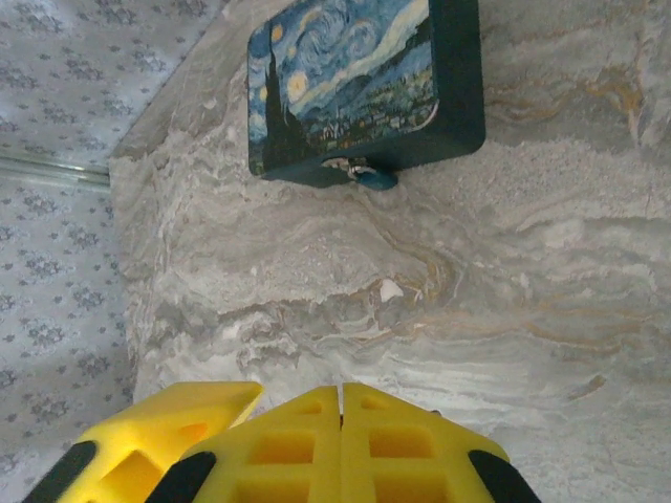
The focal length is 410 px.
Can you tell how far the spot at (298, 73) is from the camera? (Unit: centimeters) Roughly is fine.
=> 31cm.
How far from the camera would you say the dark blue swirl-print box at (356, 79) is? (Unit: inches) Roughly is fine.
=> 11in.
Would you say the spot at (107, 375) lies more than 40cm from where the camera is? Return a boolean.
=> True
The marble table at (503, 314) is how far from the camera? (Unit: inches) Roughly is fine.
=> 11in.
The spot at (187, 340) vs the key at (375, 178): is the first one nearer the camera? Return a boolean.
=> False
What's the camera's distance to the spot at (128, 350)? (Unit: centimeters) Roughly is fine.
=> 66cm.
